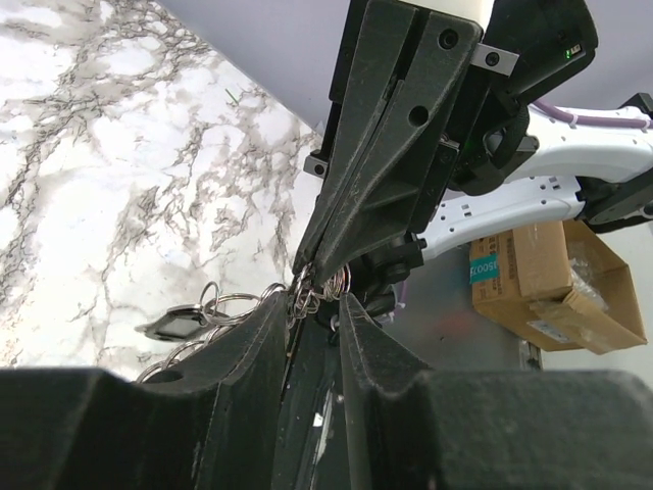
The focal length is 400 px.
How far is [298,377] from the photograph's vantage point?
49.0 centimetres

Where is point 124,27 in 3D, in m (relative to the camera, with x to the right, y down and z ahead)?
(-0.285, -0.310, 0.551)

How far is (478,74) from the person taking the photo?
0.18 metres

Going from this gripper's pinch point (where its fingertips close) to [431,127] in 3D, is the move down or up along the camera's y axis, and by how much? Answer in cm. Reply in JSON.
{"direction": "up", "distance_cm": 7.5}

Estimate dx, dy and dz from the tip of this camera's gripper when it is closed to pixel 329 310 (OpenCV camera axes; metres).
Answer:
(0.006, 0.065, 0.404)

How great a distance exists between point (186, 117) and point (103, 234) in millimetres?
217

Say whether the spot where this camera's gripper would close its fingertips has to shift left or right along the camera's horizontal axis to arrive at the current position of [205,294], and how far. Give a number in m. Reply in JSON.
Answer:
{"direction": "left", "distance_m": 0.136}

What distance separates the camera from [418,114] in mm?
169

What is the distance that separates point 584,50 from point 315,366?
420mm

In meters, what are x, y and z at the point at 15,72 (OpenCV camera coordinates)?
(-0.340, -0.192, 0.429)

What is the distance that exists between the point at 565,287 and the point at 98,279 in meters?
0.67

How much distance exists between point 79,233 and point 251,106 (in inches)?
13.72

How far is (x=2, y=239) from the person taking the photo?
1.173 ft

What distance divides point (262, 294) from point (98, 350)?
0.612 ft

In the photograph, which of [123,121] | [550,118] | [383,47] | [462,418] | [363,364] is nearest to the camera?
[462,418]

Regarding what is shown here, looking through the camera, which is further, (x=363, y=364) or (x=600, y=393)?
(x=363, y=364)

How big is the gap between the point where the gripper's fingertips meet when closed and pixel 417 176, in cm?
8.8

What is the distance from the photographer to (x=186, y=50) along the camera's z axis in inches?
23.85

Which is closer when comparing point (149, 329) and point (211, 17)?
point (149, 329)

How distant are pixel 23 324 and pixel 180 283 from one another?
145mm

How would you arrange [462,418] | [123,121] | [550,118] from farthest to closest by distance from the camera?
1. [123,121]
2. [550,118]
3. [462,418]

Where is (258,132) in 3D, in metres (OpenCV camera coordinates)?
(-0.111, -0.186, 0.630)

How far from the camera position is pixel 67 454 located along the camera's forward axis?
0.03 meters

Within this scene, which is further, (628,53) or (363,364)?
(628,53)

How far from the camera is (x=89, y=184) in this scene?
428 mm

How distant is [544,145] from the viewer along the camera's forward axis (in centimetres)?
33.0

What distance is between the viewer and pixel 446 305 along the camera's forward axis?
2.433ft
